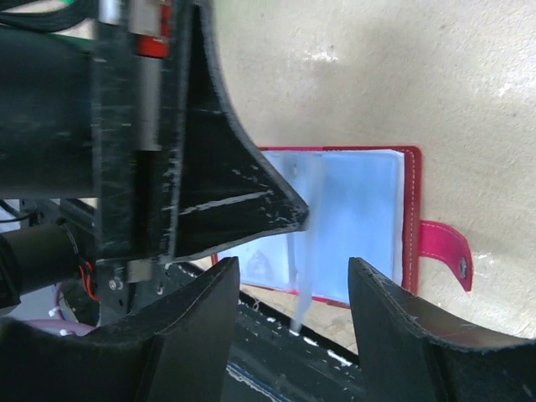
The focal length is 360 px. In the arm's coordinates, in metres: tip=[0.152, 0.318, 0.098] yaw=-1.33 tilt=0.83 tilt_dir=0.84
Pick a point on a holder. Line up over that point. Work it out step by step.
Holder: pixel (353, 209)
Spot straight below the gripper: (364, 231)
Gap right in the picture ≈ -0.006 m
Gap up in the picture ≈ 0.012 m
Picture right, in the arm's axes = (cos(yaw), sin(yaw)) = (cos(-1.33), sin(-1.33)) = (0.238, -0.971)
Picture up, in the arm's axes = (-sin(yaw), cos(yaw)) = (0.971, 0.238)
Move = gap right × picture right + gap up × picture up = -0.006 × (0.238, -0.971) + 0.012 × (0.971, 0.238) = (0.010, 0.009) m
New position = tip + move = (0.152, 0.318) + (0.010, 0.009) = (0.162, 0.327) m
Distance to move = √(0.010² + 0.009²) = 0.013 m
Lined up already (within 0.02 m)? 0.013 < 0.02, so yes
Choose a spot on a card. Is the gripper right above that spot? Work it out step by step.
Card: pixel (303, 251)
Spot straight below the gripper: (364, 231)
Gap right in the picture ≈ -0.040 m
Gap up in the picture ≈ -0.018 m
Picture right, in the arm's axes = (cos(yaw), sin(yaw)) = (cos(-1.33), sin(-1.33)) = (0.238, -0.971)
Picture up, in the arm's axes = (-sin(yaw), cos(yaw)) = (0.971, 0.238)
Move = gap right × picture right + gap up × picture up = -0.040 × (0.238, -0.971) + (-0.018) × (0.971, 0.238) = (-0.027, 0.035) m
New position = tip + move = (0.152, 0.318) + (-0.027, 0.035) = (0.125, 0.353) m
Distance to move = √((-0.027)² + 0.035²) = 0.044 m
Lined up (within 0.02 m)? 0.044 ≥ 0.02, so no
